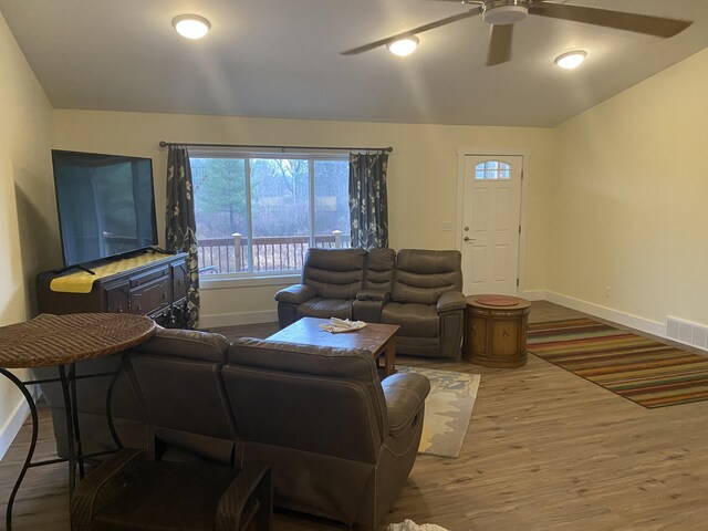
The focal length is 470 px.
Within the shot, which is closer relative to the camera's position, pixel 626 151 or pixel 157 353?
pixel 157 353

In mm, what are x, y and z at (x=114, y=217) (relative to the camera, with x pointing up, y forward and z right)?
(407, 3947, -2028)

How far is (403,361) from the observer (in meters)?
4.35

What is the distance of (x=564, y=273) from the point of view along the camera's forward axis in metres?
6.47

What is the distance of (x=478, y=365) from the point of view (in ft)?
13.8

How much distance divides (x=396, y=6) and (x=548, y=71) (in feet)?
7.23

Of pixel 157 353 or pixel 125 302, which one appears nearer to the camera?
pixel 157 353

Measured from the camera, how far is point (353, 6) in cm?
338

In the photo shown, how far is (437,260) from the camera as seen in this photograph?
16.0 feet

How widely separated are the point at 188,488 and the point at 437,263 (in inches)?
138

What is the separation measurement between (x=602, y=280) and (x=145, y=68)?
5570 mm

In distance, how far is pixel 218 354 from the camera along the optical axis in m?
1.96

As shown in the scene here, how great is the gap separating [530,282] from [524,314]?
287 cm

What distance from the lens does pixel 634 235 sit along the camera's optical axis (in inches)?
210

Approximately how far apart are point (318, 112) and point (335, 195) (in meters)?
1.04

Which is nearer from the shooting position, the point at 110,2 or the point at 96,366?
the point at 96,366

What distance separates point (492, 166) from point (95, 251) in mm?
4983

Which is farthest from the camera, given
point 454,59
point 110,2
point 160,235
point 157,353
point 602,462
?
point 160,235

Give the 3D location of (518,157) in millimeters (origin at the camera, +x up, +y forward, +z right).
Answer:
(1500, 6484, 2285)

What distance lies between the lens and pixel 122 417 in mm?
2316

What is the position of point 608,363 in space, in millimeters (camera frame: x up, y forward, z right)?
(-883, 4207, 2301)

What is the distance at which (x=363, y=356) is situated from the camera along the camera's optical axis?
70.7 inches

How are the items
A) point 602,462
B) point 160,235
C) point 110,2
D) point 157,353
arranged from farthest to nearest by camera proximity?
point 160,235 > point 110,2 > point 602,462 > point 157,353
